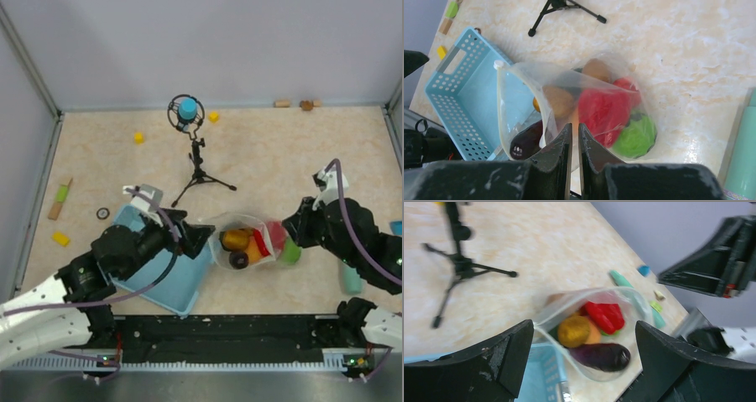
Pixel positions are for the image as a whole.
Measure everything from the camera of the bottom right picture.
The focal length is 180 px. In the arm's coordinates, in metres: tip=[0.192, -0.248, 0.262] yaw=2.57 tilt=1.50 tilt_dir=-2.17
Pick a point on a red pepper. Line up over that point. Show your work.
Red pepper: at (605, 314)
Going straight down, the gripper lands at: (529, 384)
Error right in the image ≈ 0.111 m
Error up in the image ≈ 0.119 m
Image right, in the arm's axes = (cos(yaw), sin(yaw)) = (cos(2.57), sin(2.57)) = (-0.841, 0.541)
Image up, in the arm's axes = (-sin(yaw), cos(yaw)) = (-0.541, -0.841)
Move = error right × image right + error up × image up = 0.111 × (-0.841, 0.541) + 0.119 × (-0.541, -0.841) = (-0.158, -0.040) m
Target = tip + move = (0.192, -0.248) + (-0.158, -0.040) = (0.034, -0.288) m
Distance to move = √((-0.158)² + (-0.040)²) = 0.163 m
Lined up to begin with (within 0.02 m)? 0.163 ≥ 0.02, so no
